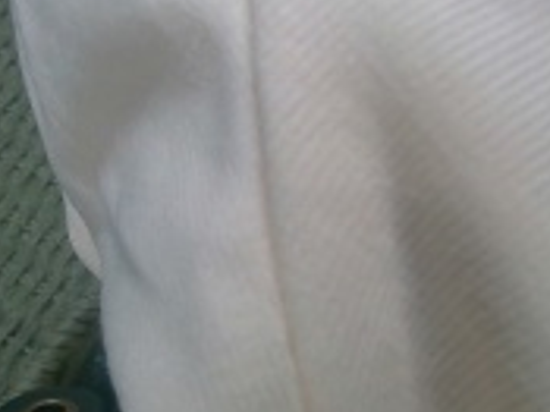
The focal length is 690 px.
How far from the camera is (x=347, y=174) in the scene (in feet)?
0.187

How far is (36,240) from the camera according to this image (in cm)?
31.8

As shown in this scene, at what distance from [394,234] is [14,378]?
267mm

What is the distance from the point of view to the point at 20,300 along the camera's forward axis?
11.92 inches

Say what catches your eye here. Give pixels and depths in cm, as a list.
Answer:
- cloth (441, 221): 5.5 cm

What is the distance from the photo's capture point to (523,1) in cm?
5.7

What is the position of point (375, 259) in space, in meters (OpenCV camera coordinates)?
(0.008, 0.005, 0.057)

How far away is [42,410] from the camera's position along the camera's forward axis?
0.251 feet

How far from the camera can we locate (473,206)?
5.4 centimetres

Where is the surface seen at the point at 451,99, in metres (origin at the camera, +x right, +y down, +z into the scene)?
(0.014, -0.008, 0.055)

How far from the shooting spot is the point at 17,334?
0.966 ft

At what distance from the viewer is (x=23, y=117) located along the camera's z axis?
353 mm
